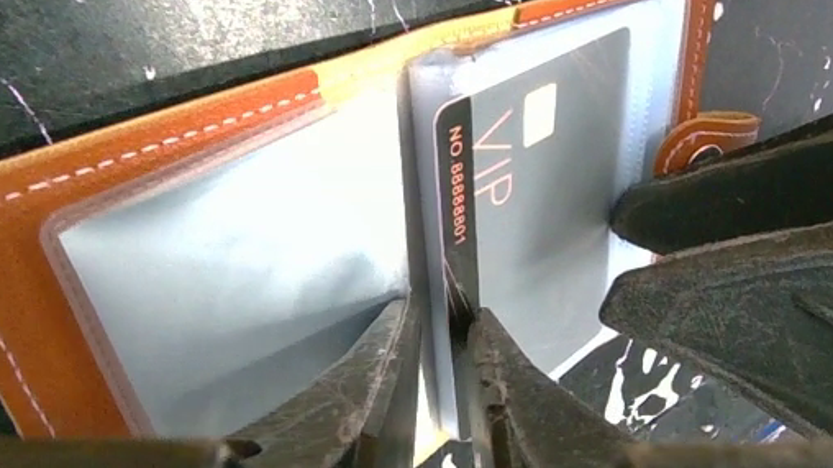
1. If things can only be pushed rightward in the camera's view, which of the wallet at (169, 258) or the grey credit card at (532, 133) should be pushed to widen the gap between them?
The grey credit card
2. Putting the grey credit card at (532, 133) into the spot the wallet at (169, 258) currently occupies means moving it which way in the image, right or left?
Left
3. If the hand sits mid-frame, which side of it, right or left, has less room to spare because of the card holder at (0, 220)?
Left
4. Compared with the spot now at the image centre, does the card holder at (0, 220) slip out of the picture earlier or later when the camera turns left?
Later
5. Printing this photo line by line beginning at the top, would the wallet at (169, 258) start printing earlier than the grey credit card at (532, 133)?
No
